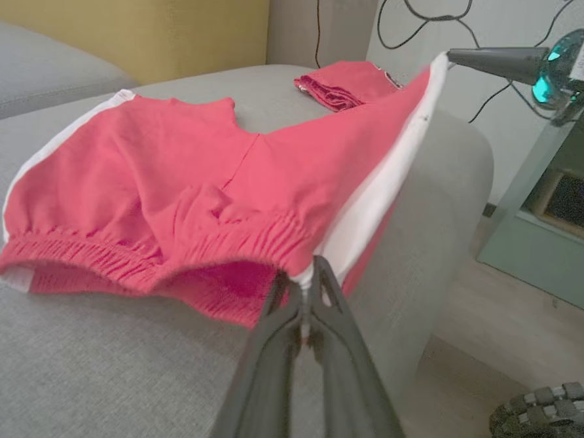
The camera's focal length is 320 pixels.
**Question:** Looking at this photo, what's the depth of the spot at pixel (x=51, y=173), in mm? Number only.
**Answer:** 214

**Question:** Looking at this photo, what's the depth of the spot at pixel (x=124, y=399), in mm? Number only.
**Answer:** 153

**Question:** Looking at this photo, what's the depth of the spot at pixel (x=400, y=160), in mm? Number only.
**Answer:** 156

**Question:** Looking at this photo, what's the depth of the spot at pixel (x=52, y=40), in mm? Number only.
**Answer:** 729

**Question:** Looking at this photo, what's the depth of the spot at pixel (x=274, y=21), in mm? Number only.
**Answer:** 844

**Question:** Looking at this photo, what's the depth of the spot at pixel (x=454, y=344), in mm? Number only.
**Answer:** 653

